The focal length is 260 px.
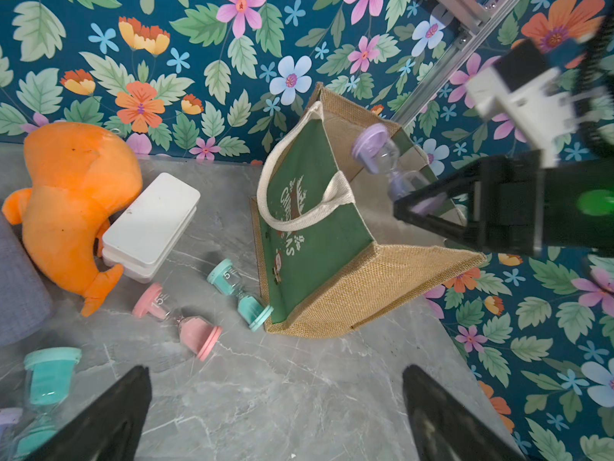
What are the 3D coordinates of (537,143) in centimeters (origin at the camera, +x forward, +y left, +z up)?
(20.1, -16.1, 5.7)

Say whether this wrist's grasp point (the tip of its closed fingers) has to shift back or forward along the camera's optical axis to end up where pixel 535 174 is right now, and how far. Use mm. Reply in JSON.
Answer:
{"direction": "forward", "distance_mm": 96}

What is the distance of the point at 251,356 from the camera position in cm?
35.6

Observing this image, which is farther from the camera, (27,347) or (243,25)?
(243,25)

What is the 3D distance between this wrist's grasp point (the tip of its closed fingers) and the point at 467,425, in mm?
56

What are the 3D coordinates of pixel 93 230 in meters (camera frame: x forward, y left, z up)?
(0.283, 0.256, 0.000)

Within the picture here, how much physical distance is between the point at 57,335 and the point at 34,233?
106mm

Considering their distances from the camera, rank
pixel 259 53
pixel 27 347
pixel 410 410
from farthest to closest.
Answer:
pixel 259 53 → pixel 27 347 → pixel 410 410

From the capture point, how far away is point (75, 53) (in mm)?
299

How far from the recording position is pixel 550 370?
1.836 feet

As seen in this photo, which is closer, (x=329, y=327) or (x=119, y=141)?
(x=119, y=141)

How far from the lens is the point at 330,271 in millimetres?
292

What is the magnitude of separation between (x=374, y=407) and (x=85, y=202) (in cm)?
48.7

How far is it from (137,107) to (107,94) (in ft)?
0.135

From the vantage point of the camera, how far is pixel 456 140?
628 mm

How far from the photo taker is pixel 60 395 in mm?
219

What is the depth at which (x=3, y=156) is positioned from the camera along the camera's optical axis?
306mm

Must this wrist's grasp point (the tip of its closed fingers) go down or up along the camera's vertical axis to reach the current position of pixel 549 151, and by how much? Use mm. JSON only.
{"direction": "up", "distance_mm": 102}

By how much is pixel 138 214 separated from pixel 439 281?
403mm

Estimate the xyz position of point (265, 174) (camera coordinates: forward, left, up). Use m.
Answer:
(0.359, 0.061, 0.073)

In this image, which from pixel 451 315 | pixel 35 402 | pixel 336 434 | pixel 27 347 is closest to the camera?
pixel 35 402

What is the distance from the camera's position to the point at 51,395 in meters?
0.214

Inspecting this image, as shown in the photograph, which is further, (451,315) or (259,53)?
(451,315)

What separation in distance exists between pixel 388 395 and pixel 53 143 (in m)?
0.580

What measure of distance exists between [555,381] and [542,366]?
0.027 m

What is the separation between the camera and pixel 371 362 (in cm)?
46.1

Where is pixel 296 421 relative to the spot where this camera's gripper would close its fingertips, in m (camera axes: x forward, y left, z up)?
(0.248, 0.006, -0.187)
